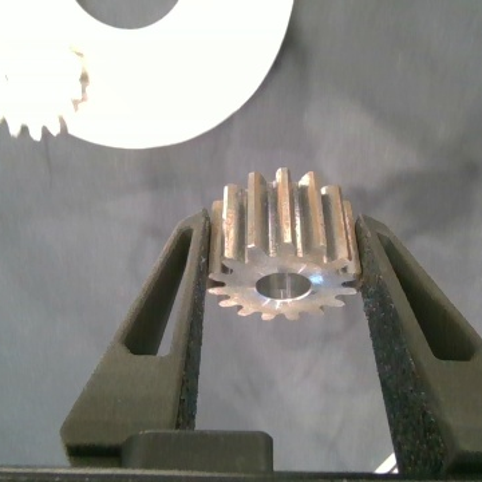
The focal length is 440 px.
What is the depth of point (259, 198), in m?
0.113
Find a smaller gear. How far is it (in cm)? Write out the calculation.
Pixel: (23, 78)
Edges: (15, 136), (26, 44)
Size in the image = sqrt((26 - 15)^2 + (136 - 44)^2) = 93 px
Real size ≈ 3.4 cm
Depth = focal length * real size / size in the image = 440 * 3.4 / 93 = 16.1 cm
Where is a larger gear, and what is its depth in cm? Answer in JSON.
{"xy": [285, 267], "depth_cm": 11.0}
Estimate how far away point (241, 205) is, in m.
0.116
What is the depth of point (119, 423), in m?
0.065
